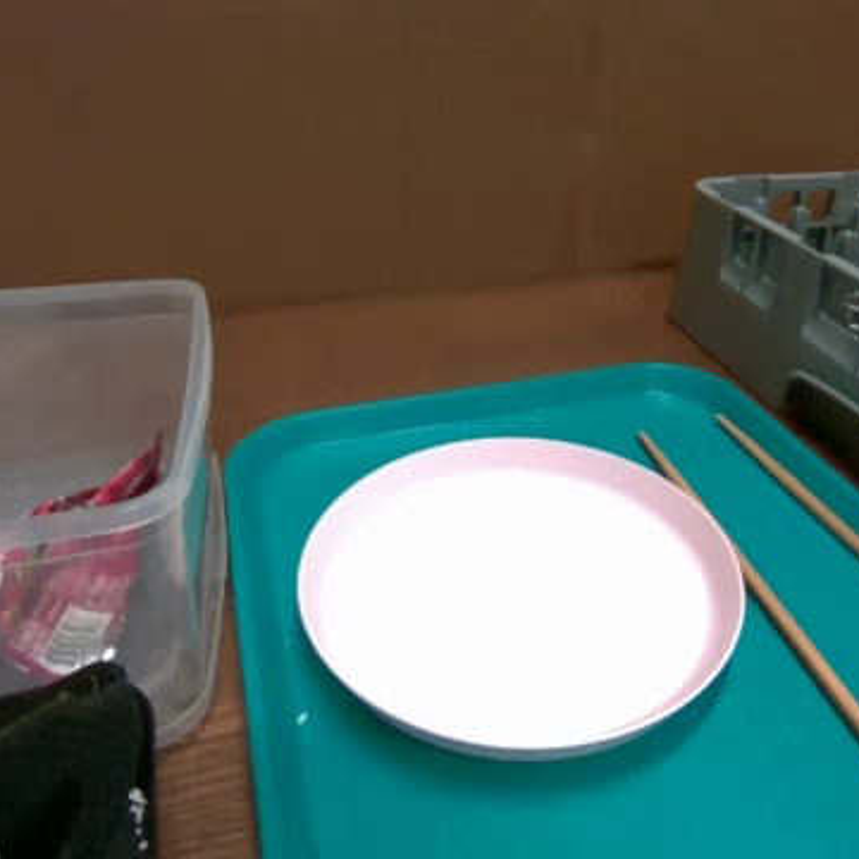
**Question:** does the plate @ (523, 585) fall within 4.7 inches of gripper tips
(yes/no)
**Answer:** no

